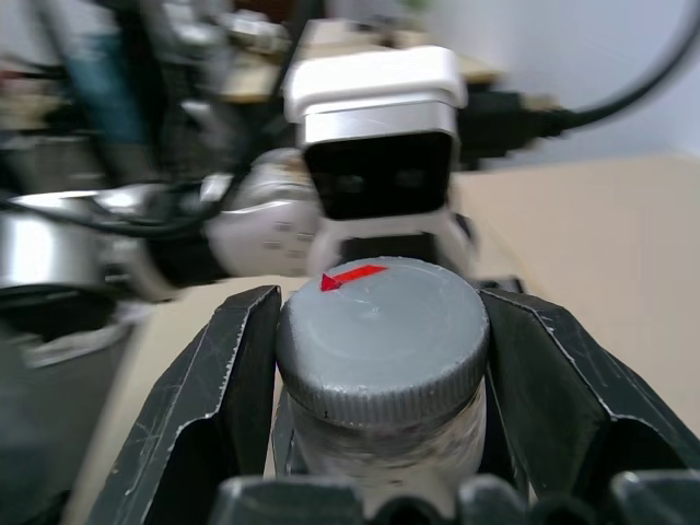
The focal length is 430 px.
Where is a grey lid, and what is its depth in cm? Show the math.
Position in the image: (385, 349)
Endpoints: (278, 341), (487, 341)
Apparent size = 487 - 278 = 209 px
Real size ~ 4.3 cm
Depth = focal length * real size / apparent size = 430 * 4.3 / 209 = 8.8 cm
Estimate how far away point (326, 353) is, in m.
0.09
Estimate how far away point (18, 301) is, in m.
0.20
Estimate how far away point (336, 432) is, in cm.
8.5
